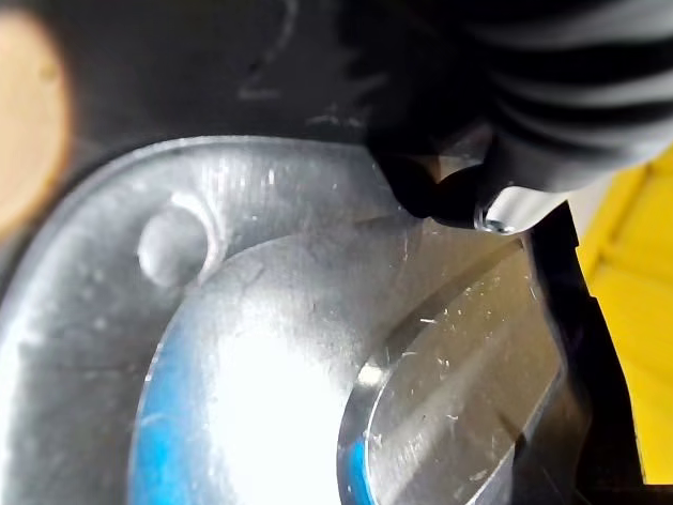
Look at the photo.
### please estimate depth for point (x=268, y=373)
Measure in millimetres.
74 millimetres

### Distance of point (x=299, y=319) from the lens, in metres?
0.078 metres

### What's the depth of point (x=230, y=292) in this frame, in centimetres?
7.0 centimetres

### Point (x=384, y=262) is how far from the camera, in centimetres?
9.0 centimetres

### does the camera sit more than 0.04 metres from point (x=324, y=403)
yes

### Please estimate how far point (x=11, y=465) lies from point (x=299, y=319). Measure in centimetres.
5.1 centimetres

